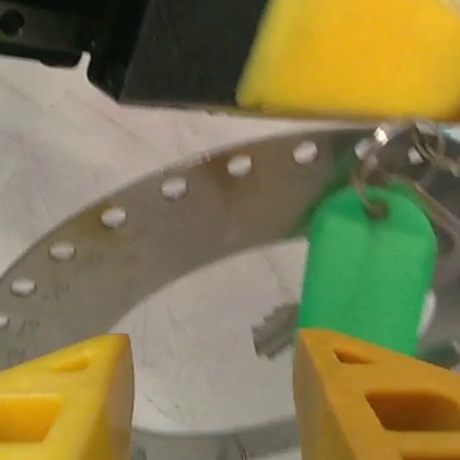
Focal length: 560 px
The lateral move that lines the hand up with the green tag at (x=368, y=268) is 27 mm to the right.
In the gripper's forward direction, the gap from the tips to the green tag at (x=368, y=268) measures 10 mm.
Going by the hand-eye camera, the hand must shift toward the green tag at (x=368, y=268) up.
